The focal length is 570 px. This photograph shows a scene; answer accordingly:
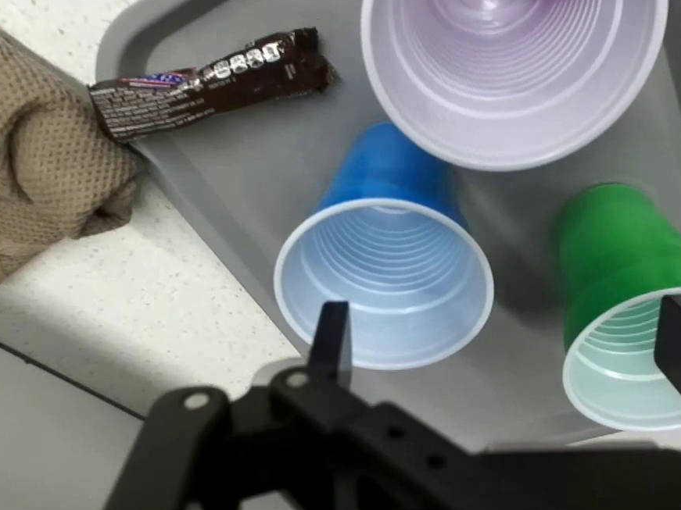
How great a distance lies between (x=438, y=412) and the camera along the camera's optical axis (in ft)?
1.527

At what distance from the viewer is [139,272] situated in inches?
16.66

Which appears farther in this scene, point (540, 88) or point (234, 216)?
point (234, 216)

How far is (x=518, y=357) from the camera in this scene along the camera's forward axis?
414mm

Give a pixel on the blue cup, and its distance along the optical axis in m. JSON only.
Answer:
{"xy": [384, 287], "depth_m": 0.294}

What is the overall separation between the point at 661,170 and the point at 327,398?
0.290m

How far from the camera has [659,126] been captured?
29.8 centimetres

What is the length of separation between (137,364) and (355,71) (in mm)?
310

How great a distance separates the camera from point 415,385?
0.450m

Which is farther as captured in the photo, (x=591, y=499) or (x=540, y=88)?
(x=540, y=88)

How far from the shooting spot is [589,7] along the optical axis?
21.1 cm

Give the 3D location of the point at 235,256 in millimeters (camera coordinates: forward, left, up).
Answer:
(379, 67, -1)

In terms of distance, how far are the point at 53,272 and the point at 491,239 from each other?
313 millimetres

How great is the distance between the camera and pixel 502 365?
16.61 inches

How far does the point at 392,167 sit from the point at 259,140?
0.118 m

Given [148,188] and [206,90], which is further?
[148,188]

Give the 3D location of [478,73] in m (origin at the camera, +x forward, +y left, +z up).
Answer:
(0.248, -0.061, 0.080)

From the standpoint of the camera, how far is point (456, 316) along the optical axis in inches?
9.98

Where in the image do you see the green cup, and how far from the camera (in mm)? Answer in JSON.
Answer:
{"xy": [611, 255], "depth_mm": 263}
